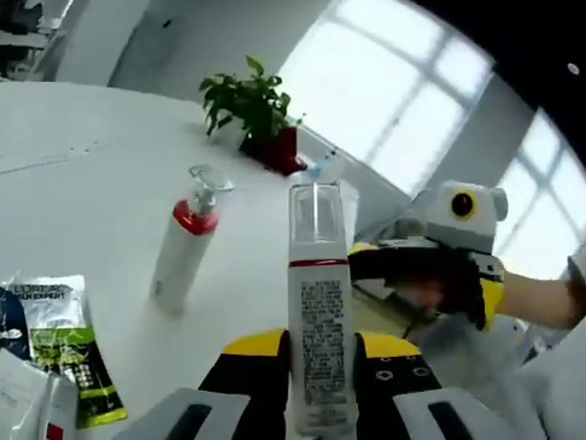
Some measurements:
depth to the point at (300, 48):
215 centimeters
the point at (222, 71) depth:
233 centimeters
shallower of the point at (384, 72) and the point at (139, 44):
the point at (384, 72)
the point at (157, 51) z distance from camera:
235 centimeters
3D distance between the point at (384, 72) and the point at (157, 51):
270 centimeters
